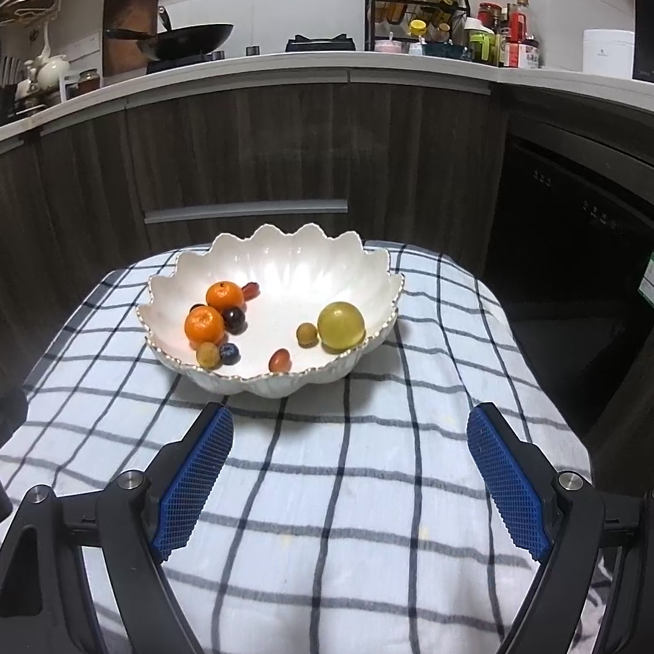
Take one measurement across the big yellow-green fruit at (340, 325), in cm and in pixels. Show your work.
Physical span ≈ 4.6 cm
Endpoints: (318, 330), (364, 321)
Apparent span = √((364 - 318)² + (330 - 321)²) = 47 px
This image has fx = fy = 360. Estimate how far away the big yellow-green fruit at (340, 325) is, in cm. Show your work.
Distance = focal length · physical span / apparent span = 360 · 4.6 / 47 = 35.2 cm
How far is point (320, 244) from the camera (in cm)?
47.3
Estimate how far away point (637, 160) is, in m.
0.363
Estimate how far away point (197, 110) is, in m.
0.742
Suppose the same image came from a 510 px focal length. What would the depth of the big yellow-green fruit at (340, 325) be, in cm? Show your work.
Distance = focal length · physical span / apparent span = 510 · 4.6 / 47 = 49.9 cm
